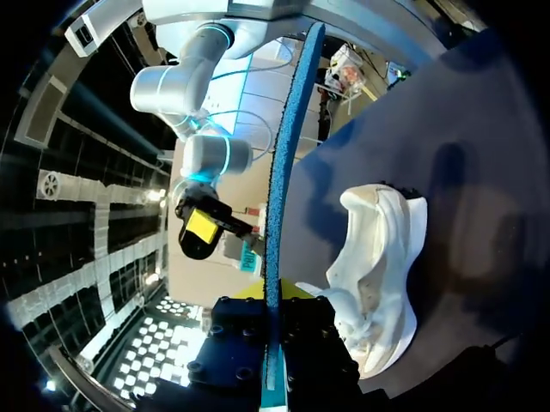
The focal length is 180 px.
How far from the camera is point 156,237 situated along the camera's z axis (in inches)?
238.46

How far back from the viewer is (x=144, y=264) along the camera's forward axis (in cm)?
562.2

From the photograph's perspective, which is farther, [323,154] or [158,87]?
[323,154]

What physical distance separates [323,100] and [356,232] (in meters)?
2.710

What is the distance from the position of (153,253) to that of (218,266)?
18.349 feet

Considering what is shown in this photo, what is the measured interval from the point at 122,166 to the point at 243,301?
20.073ft

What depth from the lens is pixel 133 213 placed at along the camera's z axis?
4.876m

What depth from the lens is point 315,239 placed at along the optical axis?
0.526 metres

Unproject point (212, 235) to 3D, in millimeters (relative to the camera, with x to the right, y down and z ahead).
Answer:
(-103, 43, 293)

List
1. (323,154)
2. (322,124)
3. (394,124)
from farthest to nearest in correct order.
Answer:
(322,124)
(323,154)
(394,124)

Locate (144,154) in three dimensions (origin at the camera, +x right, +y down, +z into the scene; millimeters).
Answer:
(-4506, -1940, 4975)

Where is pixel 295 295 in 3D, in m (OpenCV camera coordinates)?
(0.012, 0.046, 0.091)

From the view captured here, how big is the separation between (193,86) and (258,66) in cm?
258.9

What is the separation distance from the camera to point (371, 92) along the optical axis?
1.328 m

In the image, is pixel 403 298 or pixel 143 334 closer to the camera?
pixel 403 298

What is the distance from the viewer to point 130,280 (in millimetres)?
4692

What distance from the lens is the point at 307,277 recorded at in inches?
20.84

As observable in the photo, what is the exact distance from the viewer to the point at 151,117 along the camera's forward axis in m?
4.513

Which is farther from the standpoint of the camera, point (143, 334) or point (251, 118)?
point (143, 334)

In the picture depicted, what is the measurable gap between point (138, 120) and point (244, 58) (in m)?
4.868

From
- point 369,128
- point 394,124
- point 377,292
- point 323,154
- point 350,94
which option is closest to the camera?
point 377,292

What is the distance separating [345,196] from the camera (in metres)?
0.210

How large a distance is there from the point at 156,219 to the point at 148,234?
0.842 m
